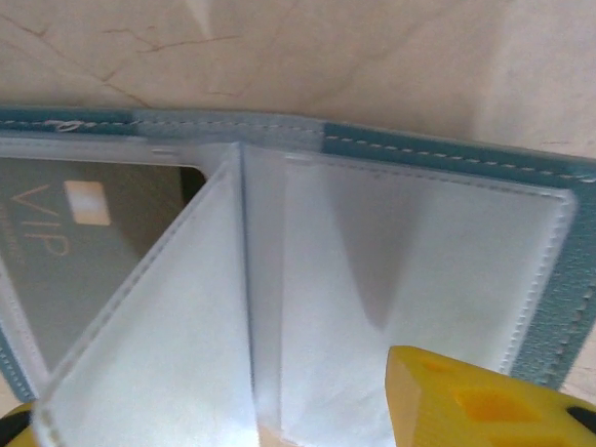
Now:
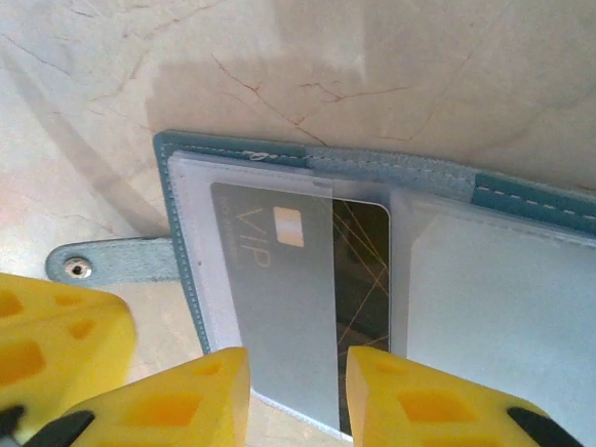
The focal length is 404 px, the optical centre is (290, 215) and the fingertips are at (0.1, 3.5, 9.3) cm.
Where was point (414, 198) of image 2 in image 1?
[268, 155]
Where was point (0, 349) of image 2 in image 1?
out of view
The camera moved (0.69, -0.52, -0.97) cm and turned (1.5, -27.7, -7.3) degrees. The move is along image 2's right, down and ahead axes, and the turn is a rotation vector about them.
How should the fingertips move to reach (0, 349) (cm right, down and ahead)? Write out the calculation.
In image 1: out of view, so can't triangulate
Depth ≈ 8.1 cm
Right of the camera = (x - centre x) · depth / focal length = (0 - 290) · 8.1 / 404 = -5.8 cm
Down from the camera = (y - centre y) · depth / focal length = (349 - 215) · 8.1 / 404 = 2.7 cm
From the fingertips = (right, down, depth) - fingertips = (-5.8, 2.7, 8.1) - (0.1, 3.5, 9.3) = (-5.9, -0.8, -1.2) cm
Would closing now pinch that exact spot? no
